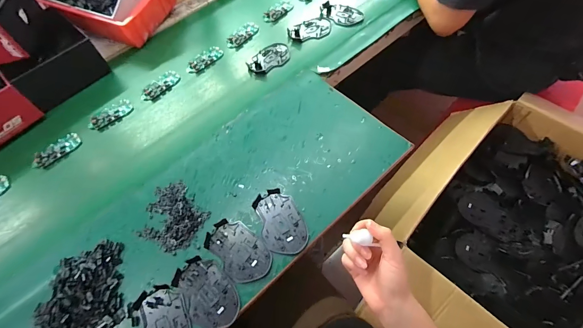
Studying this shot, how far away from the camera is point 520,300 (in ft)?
1.87

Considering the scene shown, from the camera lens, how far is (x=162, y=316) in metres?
0.45

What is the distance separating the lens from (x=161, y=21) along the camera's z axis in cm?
80.7

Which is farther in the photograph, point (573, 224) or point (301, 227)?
point (573, 224)

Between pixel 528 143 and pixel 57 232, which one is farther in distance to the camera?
pixel 528 143

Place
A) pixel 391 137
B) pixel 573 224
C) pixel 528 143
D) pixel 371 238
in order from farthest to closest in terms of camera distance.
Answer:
pixel 528 143, pixel 573 224, pixel 391 137, pixel 371 238

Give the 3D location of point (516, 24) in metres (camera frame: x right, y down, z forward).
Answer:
(0.586, -0.364, 0.767)

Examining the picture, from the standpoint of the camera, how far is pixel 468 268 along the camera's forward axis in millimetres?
637

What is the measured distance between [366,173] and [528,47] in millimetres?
642

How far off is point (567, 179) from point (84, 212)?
1.09 metres

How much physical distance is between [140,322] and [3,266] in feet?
0.98

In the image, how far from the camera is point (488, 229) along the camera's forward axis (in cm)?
69.3

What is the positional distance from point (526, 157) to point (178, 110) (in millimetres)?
861

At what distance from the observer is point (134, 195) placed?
55.2 centimetres

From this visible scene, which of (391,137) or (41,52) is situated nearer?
(391,137)

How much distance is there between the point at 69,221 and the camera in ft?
1.80

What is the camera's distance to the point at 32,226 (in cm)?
55.9

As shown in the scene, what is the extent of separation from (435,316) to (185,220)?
498 millimetres

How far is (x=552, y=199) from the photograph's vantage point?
705 mm

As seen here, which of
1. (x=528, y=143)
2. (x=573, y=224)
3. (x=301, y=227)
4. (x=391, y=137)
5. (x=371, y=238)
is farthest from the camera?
(x=528, y=143)

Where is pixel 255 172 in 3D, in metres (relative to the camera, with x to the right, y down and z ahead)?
(-0.069, 0.016, 0.558)

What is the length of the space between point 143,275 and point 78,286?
9.5 cm

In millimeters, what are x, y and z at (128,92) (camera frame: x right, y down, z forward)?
(-386, -170, 697)
